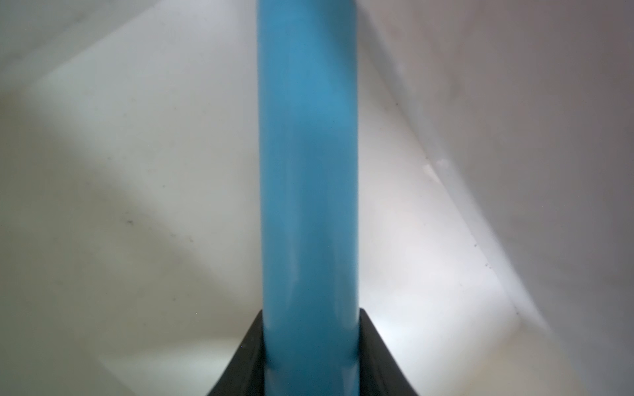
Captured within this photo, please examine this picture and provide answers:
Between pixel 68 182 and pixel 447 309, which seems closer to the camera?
pixel 68 182

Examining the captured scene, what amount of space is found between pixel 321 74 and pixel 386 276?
0.10m

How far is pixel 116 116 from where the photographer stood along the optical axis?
9.1cm

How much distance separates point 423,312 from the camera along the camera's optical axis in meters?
0.13

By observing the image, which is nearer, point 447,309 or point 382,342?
point 382,342

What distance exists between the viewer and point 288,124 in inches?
2.77

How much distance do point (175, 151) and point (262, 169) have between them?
5.2 cm

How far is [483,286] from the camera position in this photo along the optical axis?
140 mm

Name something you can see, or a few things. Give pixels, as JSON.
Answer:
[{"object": "smooth blue cylindrical microphone", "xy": [308, 171]}]

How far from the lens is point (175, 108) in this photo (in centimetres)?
9.7

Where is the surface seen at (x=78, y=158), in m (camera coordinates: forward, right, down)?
(0.089, -0.094, -0.014)

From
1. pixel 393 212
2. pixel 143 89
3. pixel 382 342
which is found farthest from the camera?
pixel 393 212

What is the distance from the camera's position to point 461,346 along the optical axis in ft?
0.45

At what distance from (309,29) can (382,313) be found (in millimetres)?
135

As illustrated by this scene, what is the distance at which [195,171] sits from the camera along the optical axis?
100 millimetres

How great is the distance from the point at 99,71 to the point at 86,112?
16 mm

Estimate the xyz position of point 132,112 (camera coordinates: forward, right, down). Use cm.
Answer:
(9.3, -7.6, -3.2)

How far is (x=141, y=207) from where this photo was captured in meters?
0.10
